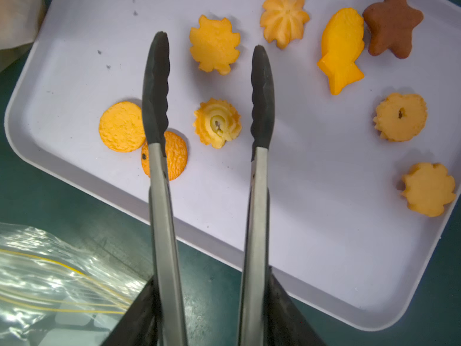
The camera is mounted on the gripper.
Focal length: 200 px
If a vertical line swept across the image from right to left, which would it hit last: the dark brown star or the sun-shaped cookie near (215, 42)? The sun-shaped cookie.
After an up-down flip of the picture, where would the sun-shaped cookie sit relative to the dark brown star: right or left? Left.
